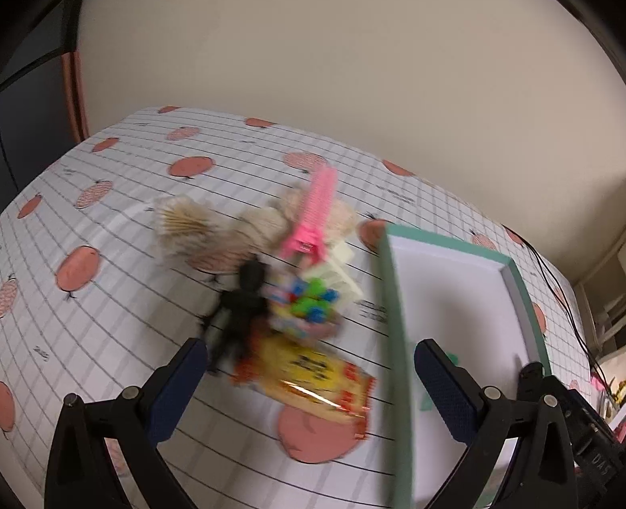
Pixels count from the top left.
The actual distance between point [414, 198] and point [330, 235] is close to 22.1 centimetres.
From the viewpoint of this photo, point [351, 379] is 14.8 centimetres away.
From the viewpoint of this photo, point [330, 235] is 21.6 centimetres away.
The distance from the camera to point [184, 415] is 12.9 centimetres.
As far as I can tell, point [371, 126] is 44.7 centimetres from the camera.
